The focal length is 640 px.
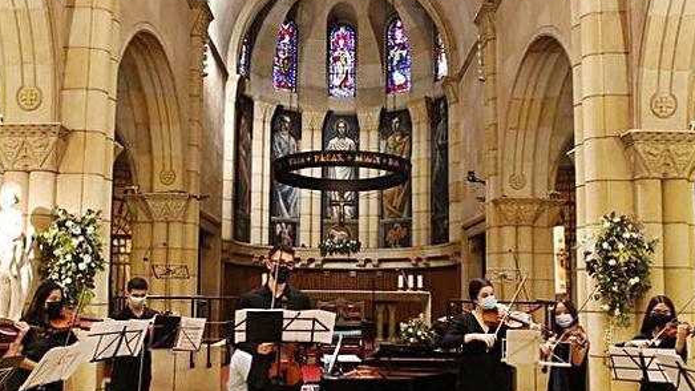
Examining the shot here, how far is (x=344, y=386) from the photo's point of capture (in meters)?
4.69

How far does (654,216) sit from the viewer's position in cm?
693

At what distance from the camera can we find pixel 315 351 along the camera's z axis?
15.4ft

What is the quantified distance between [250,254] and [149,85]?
8.40 metres

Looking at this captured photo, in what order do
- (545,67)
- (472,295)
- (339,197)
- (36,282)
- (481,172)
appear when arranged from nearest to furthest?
(472,295)
(36,282)
(545,67)
(481,172)
(339,197)

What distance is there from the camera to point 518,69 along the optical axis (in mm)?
10941

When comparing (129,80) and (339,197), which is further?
(339,197)

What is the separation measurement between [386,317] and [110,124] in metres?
11.8

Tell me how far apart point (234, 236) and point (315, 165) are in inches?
341

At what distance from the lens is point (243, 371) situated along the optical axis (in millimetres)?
5092

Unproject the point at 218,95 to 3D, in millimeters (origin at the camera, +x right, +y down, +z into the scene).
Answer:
(-3343, -2571, 16710)

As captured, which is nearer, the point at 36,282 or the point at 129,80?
the point at 36,282

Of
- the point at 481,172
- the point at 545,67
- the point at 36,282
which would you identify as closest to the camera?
the point at 36,282

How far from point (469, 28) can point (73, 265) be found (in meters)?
11.7

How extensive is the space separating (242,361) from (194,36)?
31.1 ft

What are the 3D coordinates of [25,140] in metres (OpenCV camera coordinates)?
(-3.52, -0.60, 6.96)

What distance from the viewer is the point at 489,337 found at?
452 cm

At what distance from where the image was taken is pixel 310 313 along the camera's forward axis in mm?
3793

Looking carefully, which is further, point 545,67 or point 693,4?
point 545,67

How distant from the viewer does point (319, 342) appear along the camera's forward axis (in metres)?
3.93

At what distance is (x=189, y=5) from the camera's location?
12680 mm

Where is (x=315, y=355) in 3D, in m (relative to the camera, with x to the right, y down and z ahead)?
(-0.24, 1.19, 4.68)

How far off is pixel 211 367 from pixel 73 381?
1.50 meters
